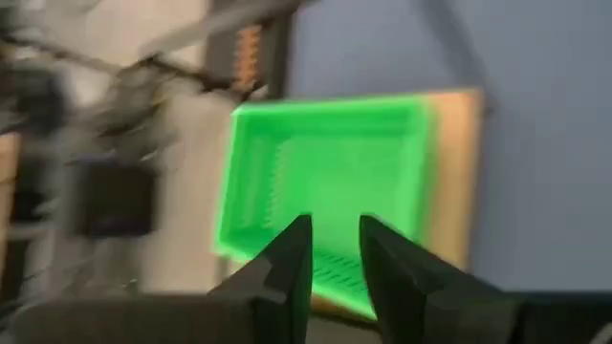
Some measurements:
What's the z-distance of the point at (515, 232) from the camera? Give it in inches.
Around 8.4in
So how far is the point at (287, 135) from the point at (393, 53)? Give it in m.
Around 0.124m
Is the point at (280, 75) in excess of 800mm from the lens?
No
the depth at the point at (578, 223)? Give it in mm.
Around 193mm
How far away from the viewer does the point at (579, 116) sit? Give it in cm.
Around 19.7cm
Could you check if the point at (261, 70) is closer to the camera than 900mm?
Yes
